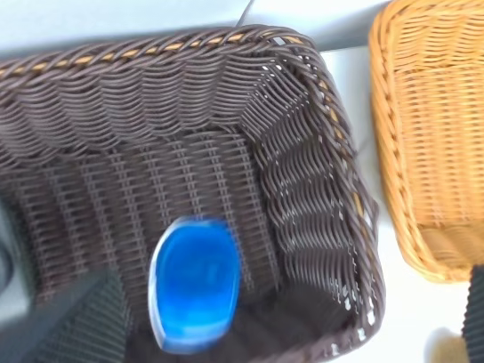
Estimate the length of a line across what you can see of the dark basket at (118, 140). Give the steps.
Physical size ≈ 21.0 cm
Edges: (27, 225), (360, 182)
Size in the image = √((360 - 27)² + (225 - 182)²) = 336 px
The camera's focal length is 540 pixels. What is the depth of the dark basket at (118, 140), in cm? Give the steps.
Depth = focal length · physical size / size in the image = 540 · 21.0 / 336 = 33.8 cm
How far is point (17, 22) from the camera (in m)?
0.252
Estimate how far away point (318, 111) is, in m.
0.316
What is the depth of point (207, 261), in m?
0.209
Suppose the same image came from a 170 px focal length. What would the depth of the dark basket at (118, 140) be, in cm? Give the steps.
Depth = focal length · physical size / size in the image = 170 · 21.0 / 336 = 10.6 cm
